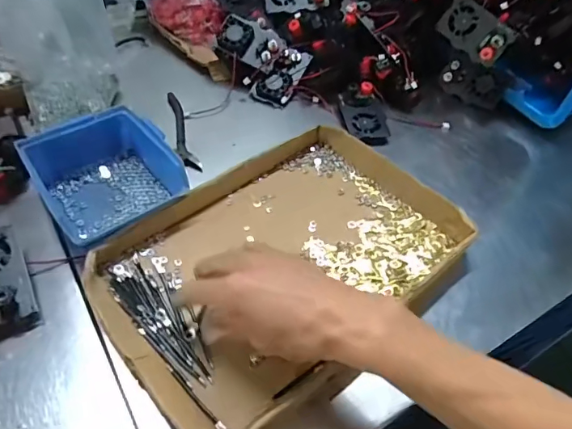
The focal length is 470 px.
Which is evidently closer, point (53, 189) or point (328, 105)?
point (53, 189)

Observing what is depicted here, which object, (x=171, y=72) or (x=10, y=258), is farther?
(x=171, y=72)

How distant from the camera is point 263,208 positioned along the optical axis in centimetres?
51.4

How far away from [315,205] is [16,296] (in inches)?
11.69

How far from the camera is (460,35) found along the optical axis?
62.8 centimetres

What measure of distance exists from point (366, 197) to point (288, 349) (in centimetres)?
25.3

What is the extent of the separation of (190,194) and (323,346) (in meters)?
0.233

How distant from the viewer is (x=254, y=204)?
51.6 cm

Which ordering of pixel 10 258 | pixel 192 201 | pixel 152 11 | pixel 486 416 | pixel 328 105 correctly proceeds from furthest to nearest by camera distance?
pixel 152 11, pixel 328 105, pixel 192 201, pixel 10 258, pixel 486 416

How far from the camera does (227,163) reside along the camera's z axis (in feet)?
1.830

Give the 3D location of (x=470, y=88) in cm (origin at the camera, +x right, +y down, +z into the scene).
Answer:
(26.4, -18.1, 67.2)

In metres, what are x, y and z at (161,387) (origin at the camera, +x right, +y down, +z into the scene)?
(-0.097, 0.135, 0.370)

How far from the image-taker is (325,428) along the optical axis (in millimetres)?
393

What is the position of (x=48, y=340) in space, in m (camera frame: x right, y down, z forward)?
(-0.199, 0.106, 0.399)

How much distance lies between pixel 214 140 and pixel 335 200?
172 millimetres

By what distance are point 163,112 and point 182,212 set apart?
0.190 metres

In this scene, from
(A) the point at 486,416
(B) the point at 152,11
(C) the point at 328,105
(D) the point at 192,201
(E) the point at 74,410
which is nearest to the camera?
(A) the point at 486,416

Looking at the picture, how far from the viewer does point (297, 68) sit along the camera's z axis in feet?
2.141

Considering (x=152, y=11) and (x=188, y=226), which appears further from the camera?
(x=152, y=11)

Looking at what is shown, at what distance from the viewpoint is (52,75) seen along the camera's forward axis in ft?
1.802

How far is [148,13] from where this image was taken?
2.343 feet

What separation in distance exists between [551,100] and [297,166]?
0.366m

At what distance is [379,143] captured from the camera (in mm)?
602
